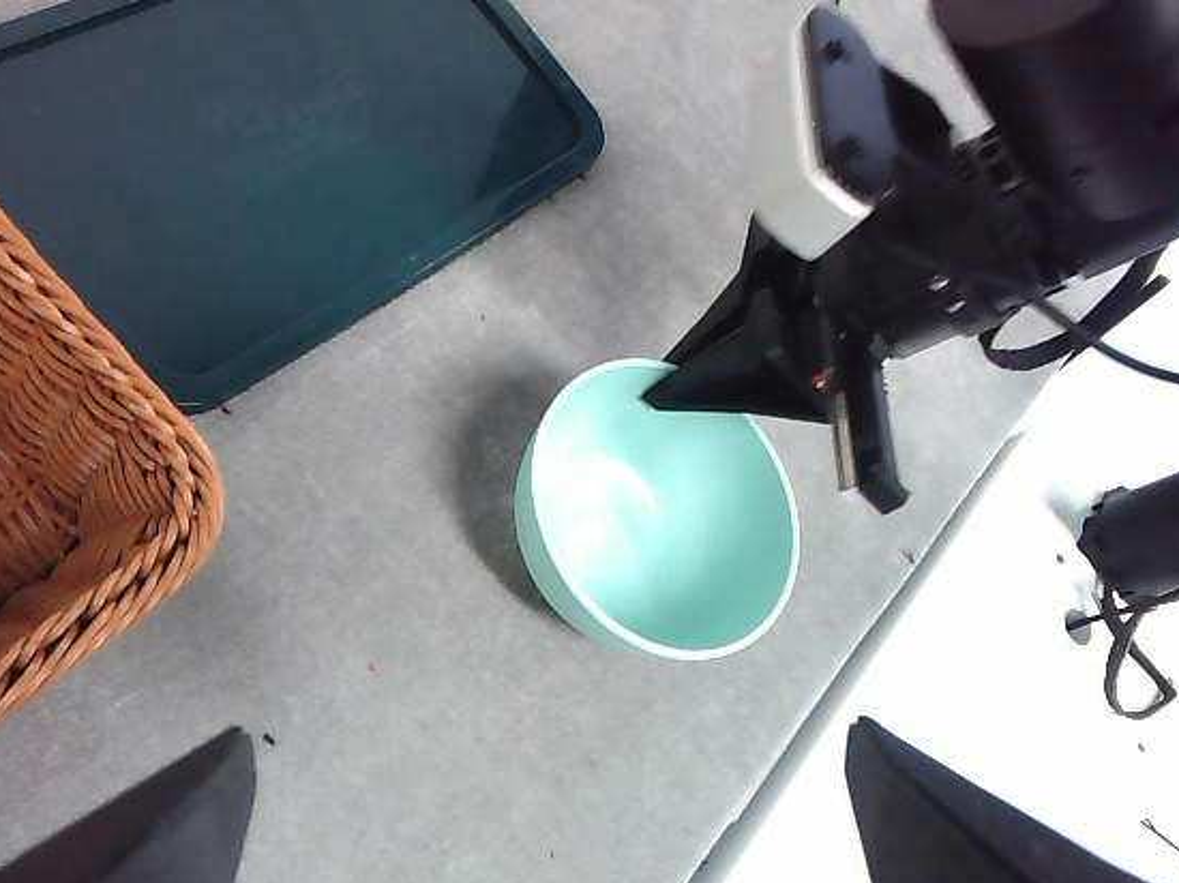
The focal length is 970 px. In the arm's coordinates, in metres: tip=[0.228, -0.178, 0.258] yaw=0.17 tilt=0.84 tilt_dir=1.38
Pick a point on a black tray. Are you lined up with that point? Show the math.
Black tray: pixel (262, 174)
Spot straight below the gripper: (305, 872)
Error right in the image ≈ -0.045 m
Error up in the image ≈ 0.266 m
Image right, in the arm's axes = (cos(yaw), sin(yaw)) = (cos(0.17), sin(0.17)) = (0.986, 0.169)
Image up, in the arm's axes = (-sin(yaw), cos(yaw)) = (-0.169, 0.986)
Move = error right * image right + error up * image up = -0.045 * (0.986, 0.169) + 0.266 * (-0.169, 0.986) = (-0.089, 0.255) m
New position = tip + move = (0.228, -0.178) + (-0.089, 0.255) = (0.139, 0.077) m
Length of the move = sqrt((-0.089)^2 + 0.255^2) = 0.270 m
Lined up (within 0.02 m)? 0.270 >= 0.02, so no
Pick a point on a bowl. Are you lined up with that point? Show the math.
Bowl: pixel (657, 509)
Spot straight below the gripper: (305, 872)
Error right in the image ≈ 0.137 m
Error up in the image ≈ 0.152 m
Image right, in the arm's axes = (cos(yaw), sin(yaw)) = (cos(0.17), sin(0.17)) = (0.986, 0.169)
Image up, in the arm's axes = (-sin(yaw), cos(yaw)) = (-0.169, 0.986)
Move = error right * image right + error up * image up = 0.137 * (0.986, 0.169) + 0.152 * (-0.169, 0.986) = (0.109, 0.173) m
New position = tip + move = (0.228, -0.178) + (0.109, 0.173) = (0.337, -0.005) m
Length of the move = sqrt(0.109^2 + 0.173^2) = 0.204 m
Lined up (within 0.02 m)? 0.204 >= 0.02, so no
